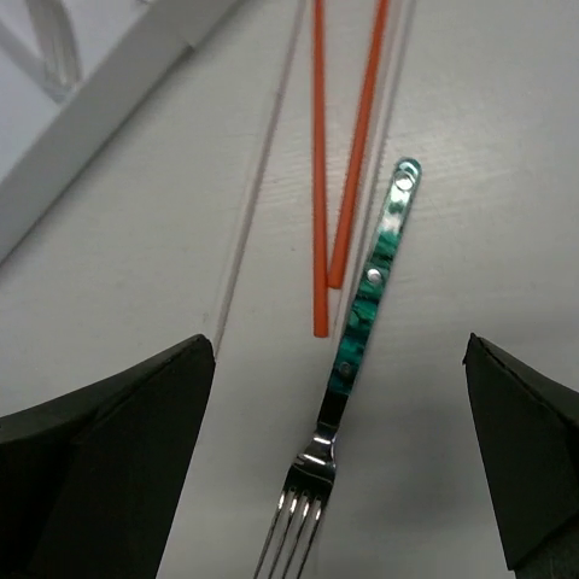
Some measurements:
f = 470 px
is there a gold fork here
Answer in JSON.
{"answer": false}
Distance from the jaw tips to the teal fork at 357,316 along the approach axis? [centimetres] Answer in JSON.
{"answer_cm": 5.4}
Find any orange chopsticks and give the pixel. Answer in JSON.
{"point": [321, 181]}
